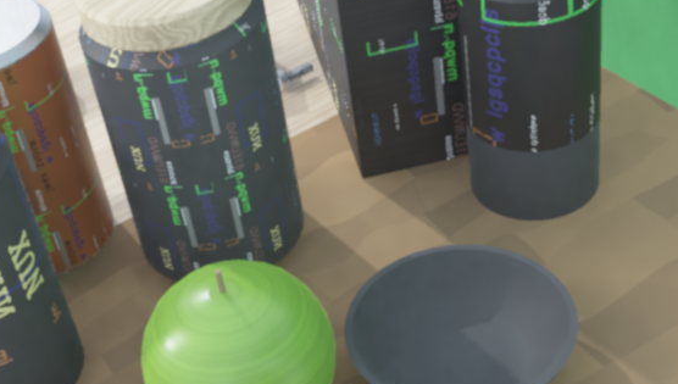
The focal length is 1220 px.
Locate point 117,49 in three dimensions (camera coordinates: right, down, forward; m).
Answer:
(-0.087, -0.056, 0.479)

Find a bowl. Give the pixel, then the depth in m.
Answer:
(462, 326), 0.511 m

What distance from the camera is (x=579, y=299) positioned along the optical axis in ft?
1.71

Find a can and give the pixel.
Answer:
(24,107)

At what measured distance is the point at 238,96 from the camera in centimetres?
49.3

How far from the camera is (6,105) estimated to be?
508mm

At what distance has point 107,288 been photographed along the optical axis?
562 millimetres

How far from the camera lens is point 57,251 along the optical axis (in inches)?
22.04

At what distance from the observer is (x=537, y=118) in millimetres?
526

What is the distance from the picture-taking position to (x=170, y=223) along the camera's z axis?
20.72 inches

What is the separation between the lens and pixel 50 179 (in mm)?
538

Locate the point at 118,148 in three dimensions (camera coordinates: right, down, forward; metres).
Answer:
(-0.093, -0.019, 0.514)
